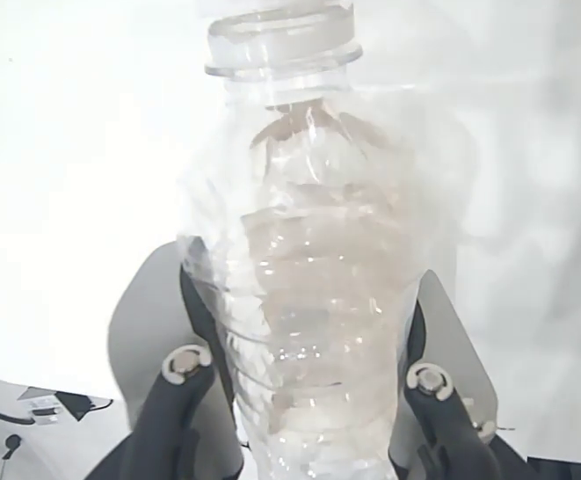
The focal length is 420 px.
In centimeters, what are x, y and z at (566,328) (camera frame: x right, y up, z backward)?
(10.4, -3.3, -14.8)

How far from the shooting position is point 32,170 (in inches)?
7.88

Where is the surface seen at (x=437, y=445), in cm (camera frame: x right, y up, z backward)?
(2.8, -4.0, -7.6)

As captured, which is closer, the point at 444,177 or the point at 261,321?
the point at 261,321

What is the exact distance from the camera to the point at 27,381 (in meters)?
0.288

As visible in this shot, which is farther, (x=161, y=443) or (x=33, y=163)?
(x=33, y=163)

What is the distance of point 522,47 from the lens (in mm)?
118

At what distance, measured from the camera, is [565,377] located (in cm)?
15.7

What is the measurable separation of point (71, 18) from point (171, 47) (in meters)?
0.042

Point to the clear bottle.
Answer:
(312, 268)

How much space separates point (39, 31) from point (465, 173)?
6.55 inches

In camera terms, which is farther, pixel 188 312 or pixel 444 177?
pixel 444 177

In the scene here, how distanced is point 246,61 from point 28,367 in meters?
0.279

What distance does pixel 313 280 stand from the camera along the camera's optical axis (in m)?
0.096

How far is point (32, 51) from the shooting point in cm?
17.2

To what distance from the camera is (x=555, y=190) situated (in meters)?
0.131

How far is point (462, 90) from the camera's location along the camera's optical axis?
129 millimetres

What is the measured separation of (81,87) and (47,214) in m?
0.070
